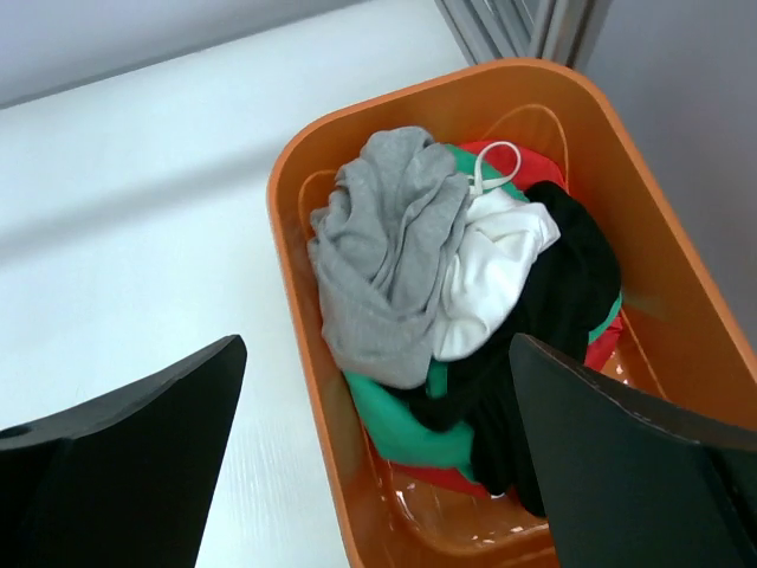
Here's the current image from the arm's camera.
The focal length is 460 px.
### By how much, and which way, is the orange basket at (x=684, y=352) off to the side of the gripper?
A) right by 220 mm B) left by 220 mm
A) right by 220 mm

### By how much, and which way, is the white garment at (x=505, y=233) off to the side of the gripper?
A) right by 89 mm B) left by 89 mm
A) right by 89 mm

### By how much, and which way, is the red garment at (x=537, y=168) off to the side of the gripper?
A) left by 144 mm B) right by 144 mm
B) right by 144 mm

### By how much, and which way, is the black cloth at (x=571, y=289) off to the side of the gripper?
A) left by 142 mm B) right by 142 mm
B) right by 142 mm

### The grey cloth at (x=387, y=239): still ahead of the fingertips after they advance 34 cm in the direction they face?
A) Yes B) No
B) No

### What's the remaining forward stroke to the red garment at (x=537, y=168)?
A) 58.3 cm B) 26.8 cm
B) 26.8 cm

